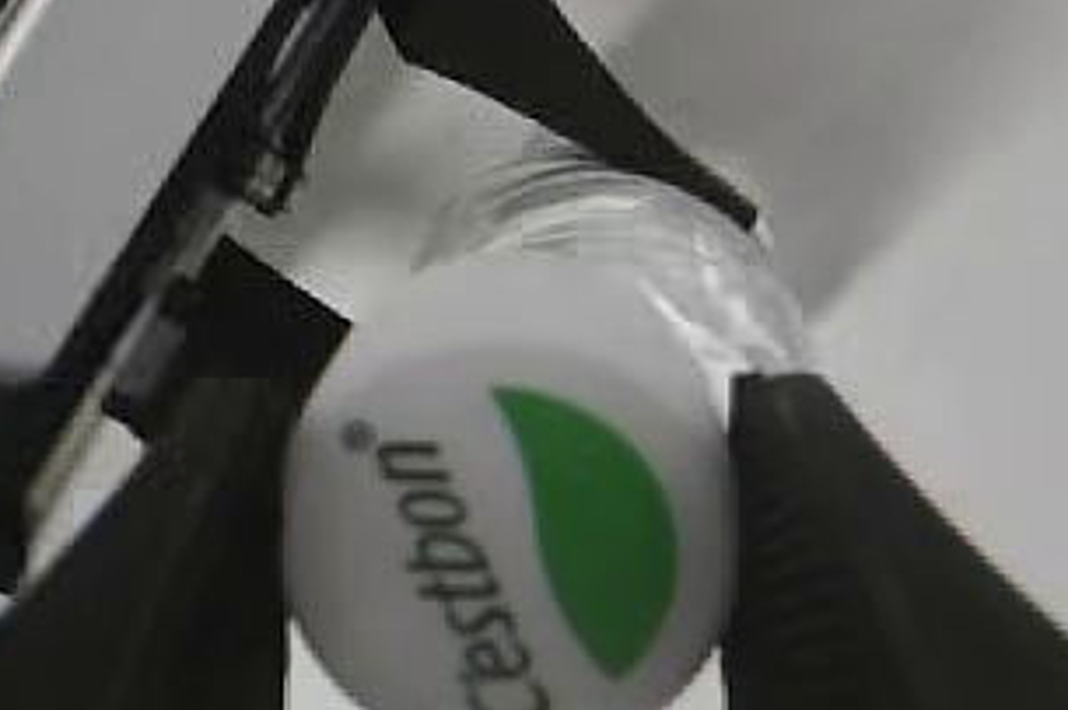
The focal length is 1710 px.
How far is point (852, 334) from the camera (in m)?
0.342
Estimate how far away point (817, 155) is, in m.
0.338
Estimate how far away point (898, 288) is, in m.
0.339
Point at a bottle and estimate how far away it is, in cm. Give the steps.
Pixel: (509, 463)
Edges: (326, 377), (732, 539)
Size in pixels = √((732 − 326)² + (539 − 377)²) = 437 px
Actual size ≈ 2.8 cm
Depth = focal length × actual size / size in pixels = 1710 × 2.8 / 437 = 11.0 cm
